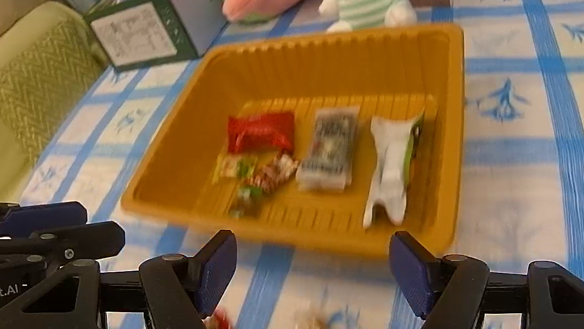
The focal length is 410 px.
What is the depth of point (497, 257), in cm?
25.7
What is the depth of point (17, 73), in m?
1.043
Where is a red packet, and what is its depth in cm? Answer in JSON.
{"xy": [260, 130], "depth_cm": 38.1}
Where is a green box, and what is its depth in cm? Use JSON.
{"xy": [157, 17], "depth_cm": 54.3}
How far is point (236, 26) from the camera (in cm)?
62.3
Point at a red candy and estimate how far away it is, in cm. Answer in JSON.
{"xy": [219, 325], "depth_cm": 28.2}
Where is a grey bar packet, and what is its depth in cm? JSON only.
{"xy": [330, 149], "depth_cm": 34.3}
